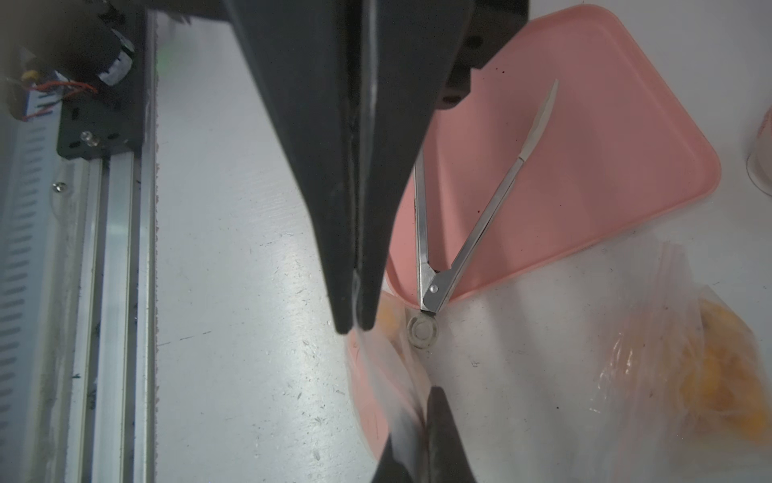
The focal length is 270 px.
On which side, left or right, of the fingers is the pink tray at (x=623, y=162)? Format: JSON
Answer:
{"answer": "right"}
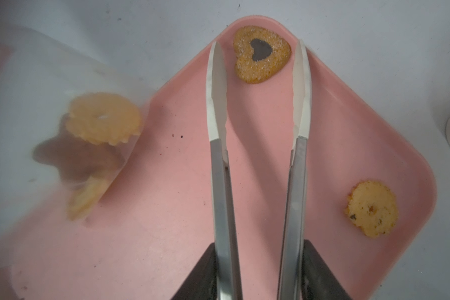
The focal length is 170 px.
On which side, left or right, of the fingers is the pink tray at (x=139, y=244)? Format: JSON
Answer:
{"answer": "left"}
